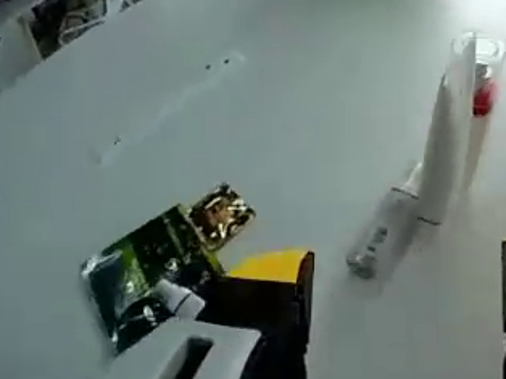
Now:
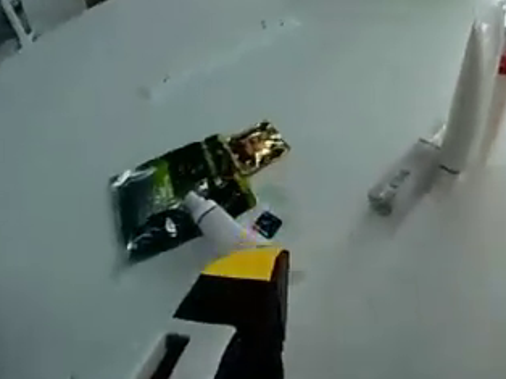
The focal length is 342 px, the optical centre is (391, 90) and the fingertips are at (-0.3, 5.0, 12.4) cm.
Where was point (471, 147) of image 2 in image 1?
[450, 195]
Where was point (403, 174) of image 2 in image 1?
[380, 234]
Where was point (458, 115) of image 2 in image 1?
[433, 161]
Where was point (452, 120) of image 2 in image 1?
[426, 167]
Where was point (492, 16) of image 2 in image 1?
[462, 59]
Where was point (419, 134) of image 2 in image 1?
[391, 182]
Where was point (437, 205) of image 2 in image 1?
[419, 258]
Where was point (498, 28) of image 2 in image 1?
[470, 68]
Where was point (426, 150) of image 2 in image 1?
[401, 201]
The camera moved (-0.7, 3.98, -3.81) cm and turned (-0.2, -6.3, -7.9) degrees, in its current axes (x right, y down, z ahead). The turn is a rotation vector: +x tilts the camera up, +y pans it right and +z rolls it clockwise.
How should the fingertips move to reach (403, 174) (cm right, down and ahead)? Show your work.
Same point in image 1: (380, 234)
Lens distortion: too large to triangulate
Depth ≈ 30.3 cm
Right of the camera ≈ 1.1 cm
Down from the camera ≈ 7.7 cm
Offset = (right, down, depth) - fingertips = (1.1, 7.7, 30.3) - (-0.3, 5.0, 12.4) = (1.4, 2.7, 17.9) cm
Would the fingertips close on that exact spot? no
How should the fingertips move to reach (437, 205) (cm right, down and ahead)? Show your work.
Same point in image 1: (419, 258)
Lens distortion: too large to triangulate
Depth ≈ 31.0 cm
Right of the camera ≈ 4.3 cm
Down from the camera ≈ 11.0 cm
Offset = (right, down, depth) - fingertips = (4.3, 11.0, 31.0) - (-0.3, 5.0, 12.4) = (4.6, 6.0, 18.6) cm
Would the fingertips close on that exact spot? no
